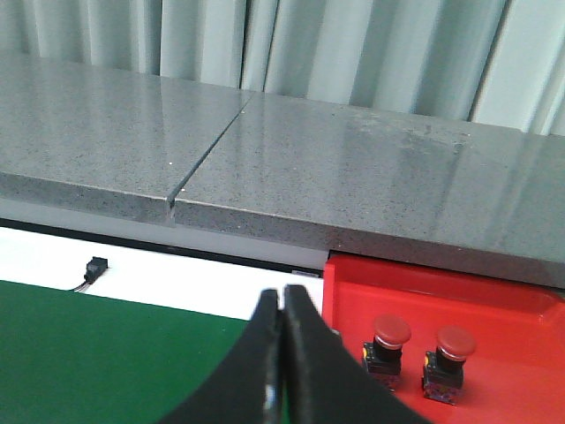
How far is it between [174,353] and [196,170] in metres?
0.34

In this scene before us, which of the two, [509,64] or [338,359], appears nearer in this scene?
[338,359]

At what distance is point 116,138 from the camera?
0.75 m

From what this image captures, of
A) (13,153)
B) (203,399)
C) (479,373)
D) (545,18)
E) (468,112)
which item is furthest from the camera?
(468,112)

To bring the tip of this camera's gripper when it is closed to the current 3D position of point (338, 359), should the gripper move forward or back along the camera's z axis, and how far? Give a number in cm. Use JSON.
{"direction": "back", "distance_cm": 3.8}

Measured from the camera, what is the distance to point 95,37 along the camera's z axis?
1148 millimetres

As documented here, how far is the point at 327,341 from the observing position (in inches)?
3.35

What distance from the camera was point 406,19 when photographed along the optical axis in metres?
1.08

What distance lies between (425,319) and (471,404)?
123 mm

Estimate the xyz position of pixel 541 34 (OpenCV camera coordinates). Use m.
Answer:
(0.613, -0.391, 1.026)

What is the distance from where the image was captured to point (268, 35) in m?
1.09

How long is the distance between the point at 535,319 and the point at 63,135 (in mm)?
770

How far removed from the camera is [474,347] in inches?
17.06

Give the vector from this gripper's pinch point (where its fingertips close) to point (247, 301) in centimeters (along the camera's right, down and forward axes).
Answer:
(-4.5, 9.7, 44.7)

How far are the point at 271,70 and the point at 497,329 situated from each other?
804 millimetres

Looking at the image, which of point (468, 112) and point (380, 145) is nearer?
point (380, 145)

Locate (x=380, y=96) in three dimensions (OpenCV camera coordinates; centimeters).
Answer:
(27.3, -28.4, 117.9)

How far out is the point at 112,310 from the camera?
425mm

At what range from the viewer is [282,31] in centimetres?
107.2

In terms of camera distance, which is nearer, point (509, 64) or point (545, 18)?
point (545, 18)

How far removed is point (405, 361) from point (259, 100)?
29.66 inches

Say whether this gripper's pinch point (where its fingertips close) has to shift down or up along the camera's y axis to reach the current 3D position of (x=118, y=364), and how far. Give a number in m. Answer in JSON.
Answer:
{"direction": "down", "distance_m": 0.106}

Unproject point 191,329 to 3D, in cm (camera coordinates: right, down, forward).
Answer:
(-8.5, 12.1, 41.6)

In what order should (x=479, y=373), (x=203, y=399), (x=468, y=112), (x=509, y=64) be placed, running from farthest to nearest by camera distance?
(x=468, y=112) > (x=509, y=64) > (x=479, y=373) > (x=203, y=399)

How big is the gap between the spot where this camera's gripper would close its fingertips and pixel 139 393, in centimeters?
28.7

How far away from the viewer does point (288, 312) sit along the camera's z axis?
9.7cm
